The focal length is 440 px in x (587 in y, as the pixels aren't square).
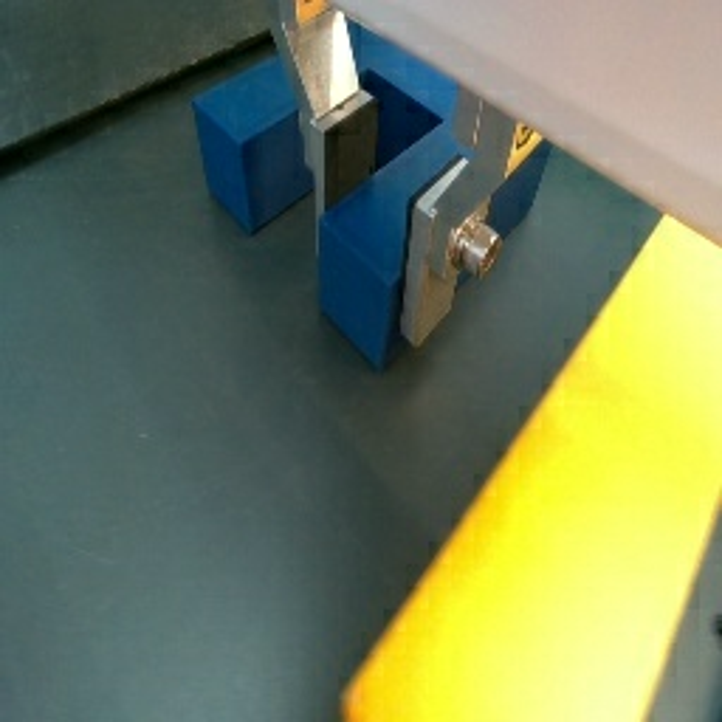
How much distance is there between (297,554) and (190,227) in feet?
0.362

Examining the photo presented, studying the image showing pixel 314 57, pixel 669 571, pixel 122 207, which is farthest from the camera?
pixel 122 207

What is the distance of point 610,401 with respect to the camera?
0.102 m

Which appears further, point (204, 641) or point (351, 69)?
point (351, 69)

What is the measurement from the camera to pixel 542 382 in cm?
15.1

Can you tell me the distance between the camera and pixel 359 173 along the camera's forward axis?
15.5 cm

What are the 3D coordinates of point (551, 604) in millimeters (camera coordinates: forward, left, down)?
(80, -36, 33)

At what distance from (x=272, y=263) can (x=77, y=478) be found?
84 millimetres

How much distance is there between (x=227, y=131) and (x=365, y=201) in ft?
0.201

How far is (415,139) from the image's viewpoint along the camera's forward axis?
196mm

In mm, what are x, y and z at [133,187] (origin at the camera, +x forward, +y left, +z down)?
(186, 93, -56)

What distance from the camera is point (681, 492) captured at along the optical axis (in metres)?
0.092

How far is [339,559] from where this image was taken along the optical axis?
11.9cm

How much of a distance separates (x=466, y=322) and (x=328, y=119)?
0.072m

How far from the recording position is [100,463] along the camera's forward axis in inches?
5.02

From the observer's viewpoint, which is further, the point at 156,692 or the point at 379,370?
the point at 379,370

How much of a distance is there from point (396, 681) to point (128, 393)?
10.7cm

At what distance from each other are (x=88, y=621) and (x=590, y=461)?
122mm

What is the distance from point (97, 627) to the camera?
0.353ft

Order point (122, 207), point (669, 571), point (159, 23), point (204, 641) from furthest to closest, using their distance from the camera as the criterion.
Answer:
1. point (159, 23)
2. point (122, 207)
3. point (204, 641)
4. point (669, 571)

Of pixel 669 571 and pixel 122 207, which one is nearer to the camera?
pixel 669 571

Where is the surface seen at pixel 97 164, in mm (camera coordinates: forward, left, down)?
(191, 112, -65)

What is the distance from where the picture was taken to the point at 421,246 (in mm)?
123
